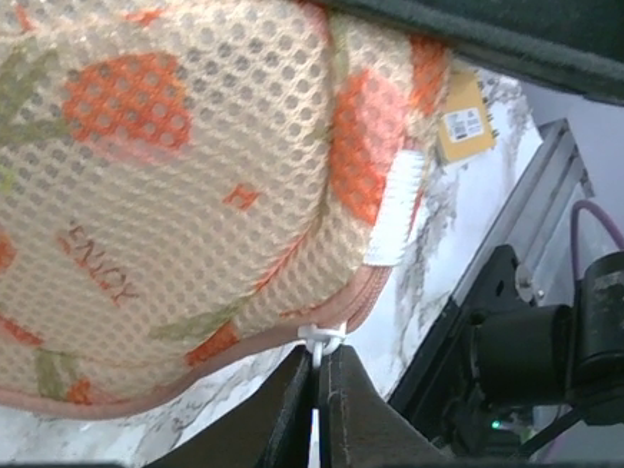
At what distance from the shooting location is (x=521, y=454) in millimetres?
396

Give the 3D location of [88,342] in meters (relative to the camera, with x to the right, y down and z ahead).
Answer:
(-0.047, 0.023, 0.133)

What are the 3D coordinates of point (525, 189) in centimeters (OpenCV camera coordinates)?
(18.3, -3.8, 52.4)

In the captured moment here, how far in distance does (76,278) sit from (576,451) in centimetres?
46.6

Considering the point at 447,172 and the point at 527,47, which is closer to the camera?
the point at 527,47

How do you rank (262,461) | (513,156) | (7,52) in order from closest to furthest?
(262,461)
(7,52)
(513,156)

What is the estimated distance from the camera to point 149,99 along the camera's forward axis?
0.351 feet

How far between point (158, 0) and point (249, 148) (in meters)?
0.03

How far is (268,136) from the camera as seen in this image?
11.2 centimetres

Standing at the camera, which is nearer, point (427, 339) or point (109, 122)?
point (109, 122)

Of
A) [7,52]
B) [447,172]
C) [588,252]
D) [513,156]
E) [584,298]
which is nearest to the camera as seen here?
[7,52]

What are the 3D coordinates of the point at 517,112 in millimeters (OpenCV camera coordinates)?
(179, -105, 539)

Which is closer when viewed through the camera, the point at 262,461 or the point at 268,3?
the point at 262,461

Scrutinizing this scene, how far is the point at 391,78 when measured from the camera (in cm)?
11.2

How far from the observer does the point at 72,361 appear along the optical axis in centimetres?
13.5

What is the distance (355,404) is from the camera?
10.0cm

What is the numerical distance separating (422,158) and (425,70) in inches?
0.63

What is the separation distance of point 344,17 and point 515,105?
472mm

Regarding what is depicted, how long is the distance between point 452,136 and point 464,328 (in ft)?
0.43

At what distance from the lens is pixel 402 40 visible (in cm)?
11.3

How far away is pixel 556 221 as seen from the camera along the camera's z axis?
557 mm

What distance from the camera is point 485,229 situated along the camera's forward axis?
45.8cm

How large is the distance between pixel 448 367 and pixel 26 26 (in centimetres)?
31.9
